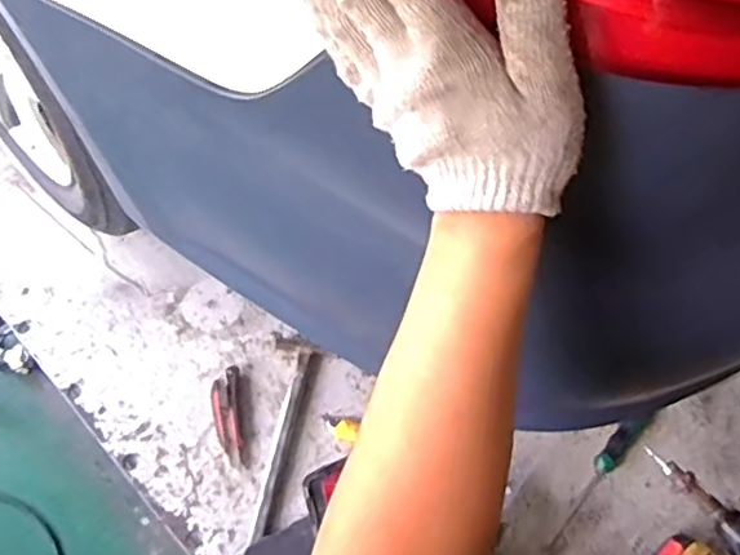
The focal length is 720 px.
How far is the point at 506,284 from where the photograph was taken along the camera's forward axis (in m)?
0.366

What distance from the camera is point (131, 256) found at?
121.8cm

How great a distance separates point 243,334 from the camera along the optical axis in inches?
45.12

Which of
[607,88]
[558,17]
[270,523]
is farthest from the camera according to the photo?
[270,523]

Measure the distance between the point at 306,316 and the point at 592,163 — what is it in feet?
1.357

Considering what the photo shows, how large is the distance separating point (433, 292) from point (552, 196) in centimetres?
7.8

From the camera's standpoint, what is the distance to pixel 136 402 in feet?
3.582

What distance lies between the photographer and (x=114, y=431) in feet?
3.484

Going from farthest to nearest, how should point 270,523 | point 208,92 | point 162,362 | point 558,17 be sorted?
point 162,362, point 270,523, point 208,92, point 558,17

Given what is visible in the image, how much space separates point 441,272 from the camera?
379mm

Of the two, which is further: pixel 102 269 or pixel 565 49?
pixel 102 269

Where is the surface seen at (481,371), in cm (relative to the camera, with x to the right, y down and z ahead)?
(5.7, 4.8, 36.7)

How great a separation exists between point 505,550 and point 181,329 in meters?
0.598

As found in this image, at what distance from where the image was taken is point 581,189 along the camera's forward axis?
0.402 meters

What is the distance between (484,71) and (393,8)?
0.055 metres

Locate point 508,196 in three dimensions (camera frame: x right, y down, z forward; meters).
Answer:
(0.068, -0.040, 0.354)

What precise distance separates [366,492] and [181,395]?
770mm

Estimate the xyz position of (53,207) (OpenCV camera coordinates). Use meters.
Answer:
(-0.556, -0.124, 1.260)

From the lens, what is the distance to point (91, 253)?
1.222 metres

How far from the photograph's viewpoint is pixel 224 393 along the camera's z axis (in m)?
1.078

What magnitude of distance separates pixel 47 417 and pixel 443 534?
4.838ft

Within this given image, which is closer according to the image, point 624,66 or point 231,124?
point 624,66

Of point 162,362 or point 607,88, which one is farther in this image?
point 162,362
